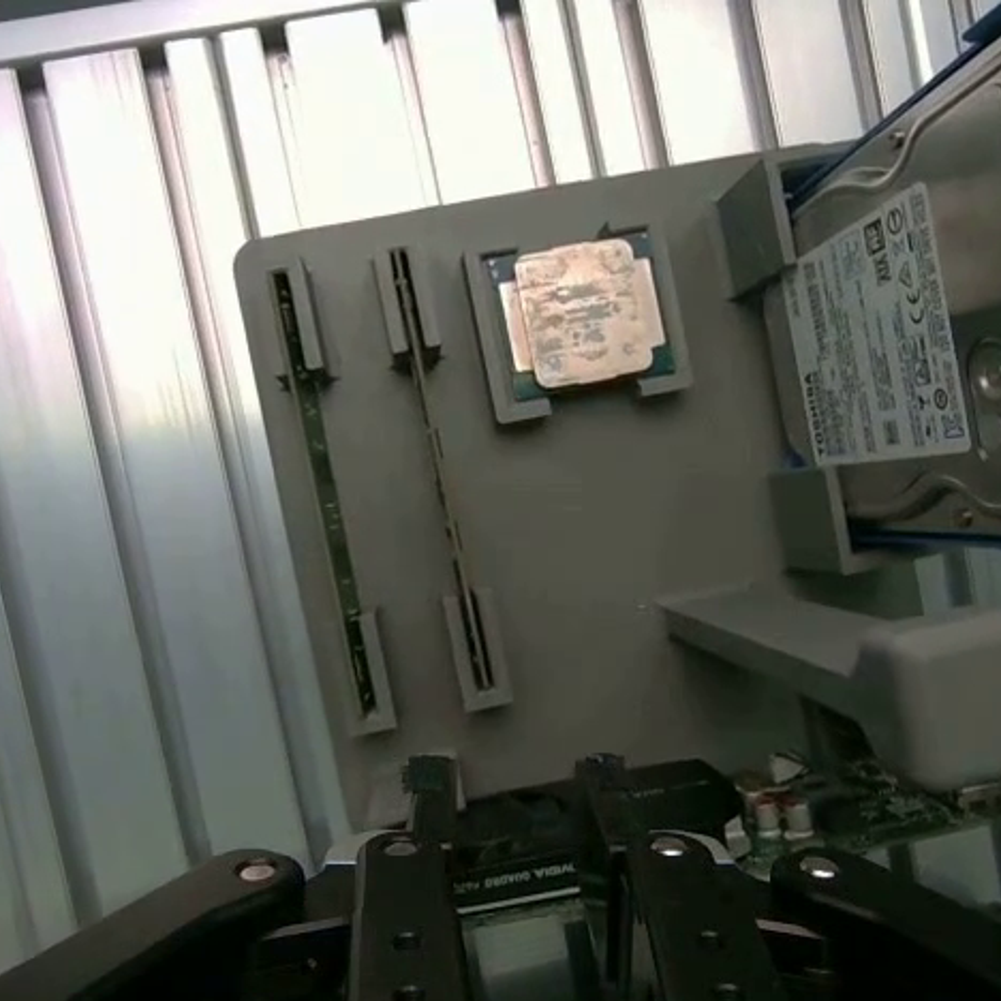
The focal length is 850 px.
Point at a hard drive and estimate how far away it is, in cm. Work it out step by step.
Pixel: (965, 321)
Edge pixels: (964, 60), (964, 535)
Span in the image = 535 − 60 = 475 px
True span ≈ 10.4 cm
Distance = focal length × true span / span in the image = 850 × 10.4 / 475 = 18.6 cm
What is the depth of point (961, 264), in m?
0.180
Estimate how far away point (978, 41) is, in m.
0.166
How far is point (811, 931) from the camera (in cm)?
9.6
